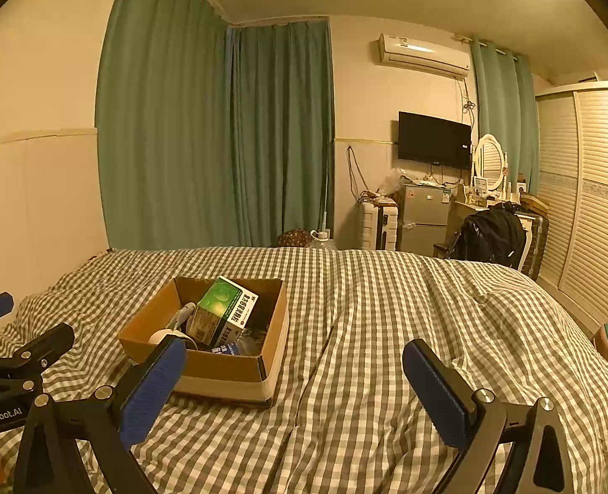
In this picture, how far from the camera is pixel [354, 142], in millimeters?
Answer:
2184 millimeters
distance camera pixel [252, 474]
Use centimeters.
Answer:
20.1 centimeters
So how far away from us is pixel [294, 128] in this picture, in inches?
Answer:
88.8 inches
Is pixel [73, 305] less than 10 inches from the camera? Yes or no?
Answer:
No
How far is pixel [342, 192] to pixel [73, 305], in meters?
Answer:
2.192 meters
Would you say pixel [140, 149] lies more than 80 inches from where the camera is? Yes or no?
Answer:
No
